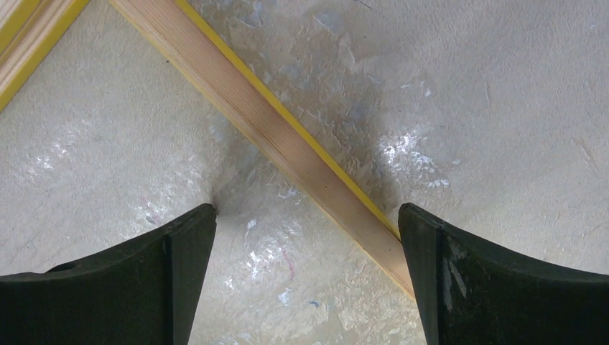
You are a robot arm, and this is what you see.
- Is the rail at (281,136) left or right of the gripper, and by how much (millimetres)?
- Left 11 mm
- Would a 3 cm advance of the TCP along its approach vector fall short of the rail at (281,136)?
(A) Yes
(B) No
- (B) No
